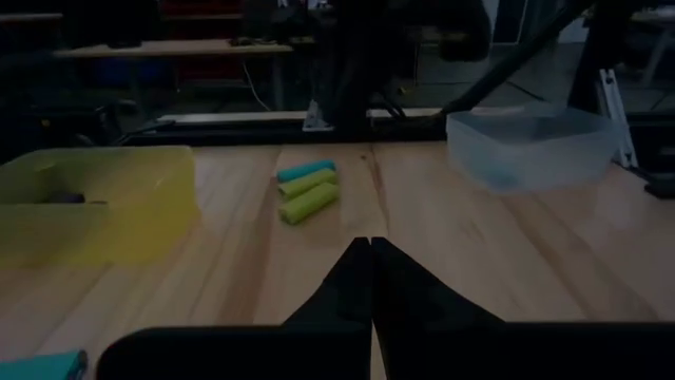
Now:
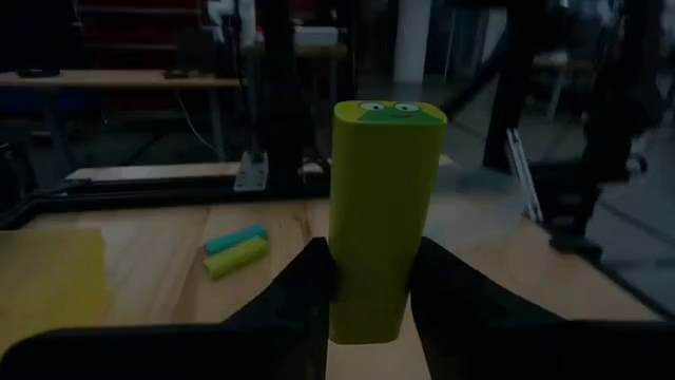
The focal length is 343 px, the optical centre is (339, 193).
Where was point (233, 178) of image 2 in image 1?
[301, 121]
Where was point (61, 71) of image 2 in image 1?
[143, 42]
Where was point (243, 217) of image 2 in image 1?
[312, 155]
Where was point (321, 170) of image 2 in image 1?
[389, 115]
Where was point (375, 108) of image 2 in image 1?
moved
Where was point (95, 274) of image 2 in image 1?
[186, 187]
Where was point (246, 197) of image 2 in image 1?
[313, 140]
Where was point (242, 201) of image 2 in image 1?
[310, 142]
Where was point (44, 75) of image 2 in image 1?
[129, 46]
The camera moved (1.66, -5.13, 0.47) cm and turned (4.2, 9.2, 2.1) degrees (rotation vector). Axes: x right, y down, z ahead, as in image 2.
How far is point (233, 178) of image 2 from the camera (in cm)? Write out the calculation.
In image 1: (301, 121)
Lens distortion: small
With the camera's turn undone = (301, 121) rotated by (-4.2, -9.2, -2.1) degrees = (242, 148)
Disparity in y = 148 - 178 = -30 px
Pixels from centre = 148 - 193 = -45 px
Depth = (focal length × move down - pixels from centre × move ahead) / disparity = (343 × (-5.13) - (-45) × 0.47) / (-30) = (-1759.59 - (-21.15)) / (-30) = -1738.44 / (-30) = 57.9 cm
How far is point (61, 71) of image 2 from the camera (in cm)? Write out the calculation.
In image 1: (143, 42)
Lens distortion: small
With the camera's turn undone = (143, 42) rotated by (-4.2, -9.2, -2.1) degrees = (64, 65)
Disparity in y = 65 - 71 = -6 px, too small to triangulate
Estimated depth ≈ 258.0 cm
